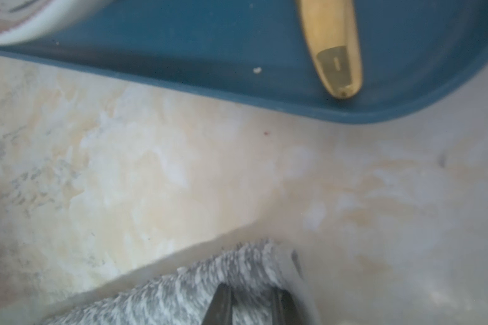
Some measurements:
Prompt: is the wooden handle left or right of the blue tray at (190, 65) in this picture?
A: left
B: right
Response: B

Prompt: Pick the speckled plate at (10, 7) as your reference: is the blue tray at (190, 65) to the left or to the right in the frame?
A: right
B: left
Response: A

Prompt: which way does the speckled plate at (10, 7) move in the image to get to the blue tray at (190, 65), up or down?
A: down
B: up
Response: A

